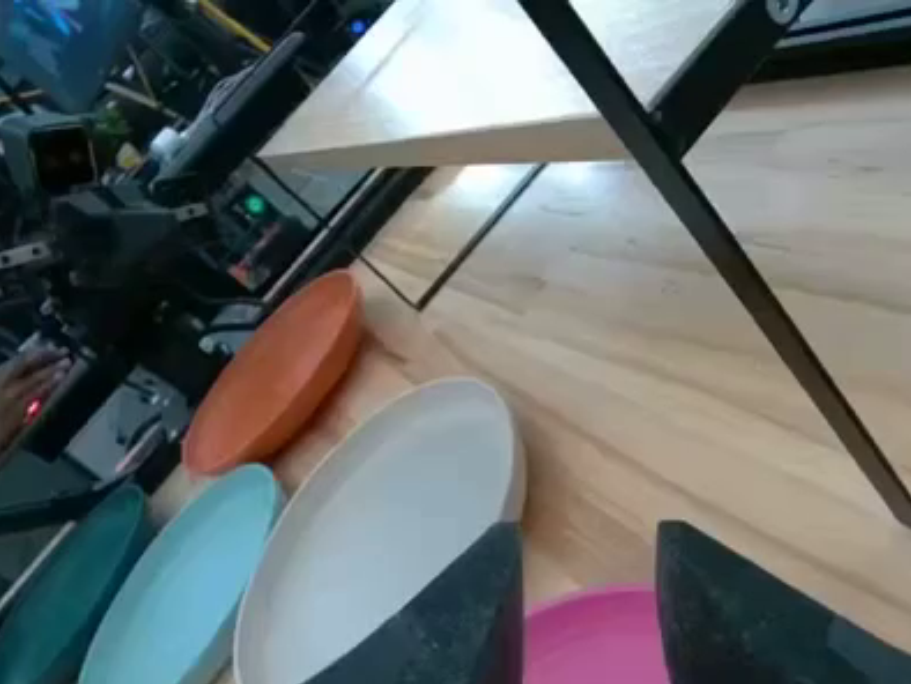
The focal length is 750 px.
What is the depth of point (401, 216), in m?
0.717
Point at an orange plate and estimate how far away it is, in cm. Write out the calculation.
Position in the image: (267, 370)
Endpoints: (204, 472), (355, 283)
Apparent span = sqrt((355 - 204)^2 + (472 - 283)^2) = 242 px
Actual span ≈ 19.0 cm
Distance from the camera = focal length * actual span / apparent span = 750 * 19.0 / 242 = 58.9 cm
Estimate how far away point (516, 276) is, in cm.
48.0
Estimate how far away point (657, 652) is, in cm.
24.4
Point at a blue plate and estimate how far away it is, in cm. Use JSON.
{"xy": [158, 648], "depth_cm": 47.6}
